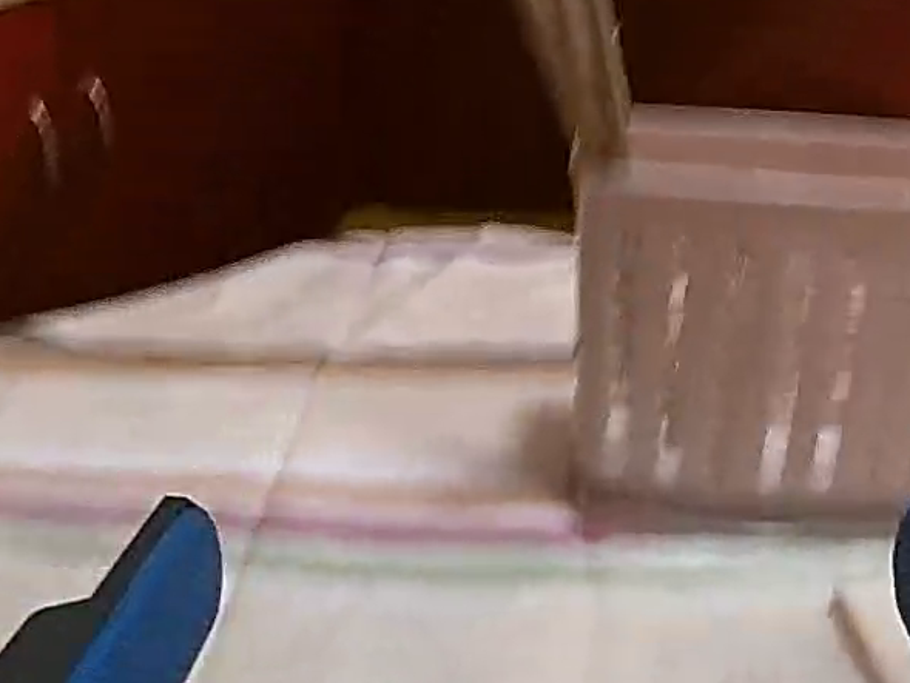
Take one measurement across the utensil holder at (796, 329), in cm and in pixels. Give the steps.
Actual size ≈ 14.9 cm
Edges: (816, 513), (833, 118)
Size in pixels = √((833 - 816)² + (513 - 118)²) = 395 px
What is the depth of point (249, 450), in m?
0.397
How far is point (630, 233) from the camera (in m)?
0.301
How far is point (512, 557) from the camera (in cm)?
34.2
